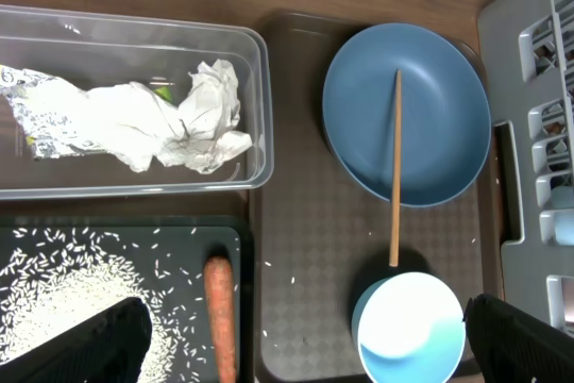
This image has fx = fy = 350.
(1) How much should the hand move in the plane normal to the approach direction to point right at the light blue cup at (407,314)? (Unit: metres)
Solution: The alignment correction needed for the light blue cup at (407,314) in gripper coordinates is 0.117m to the right and 0.224m down.
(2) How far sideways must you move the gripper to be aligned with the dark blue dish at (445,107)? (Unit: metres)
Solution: 0.174m to the right to line up with the dark blue dish at (445,107).
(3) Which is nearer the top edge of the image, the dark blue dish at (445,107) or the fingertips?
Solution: The dark blue dish at (445,107) is nearer the top of the image than the fingertips.
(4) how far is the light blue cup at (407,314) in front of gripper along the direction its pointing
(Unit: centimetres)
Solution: 22.0cm forward.
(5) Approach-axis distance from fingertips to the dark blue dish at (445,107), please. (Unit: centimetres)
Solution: 35.9cm in the pointing direction.
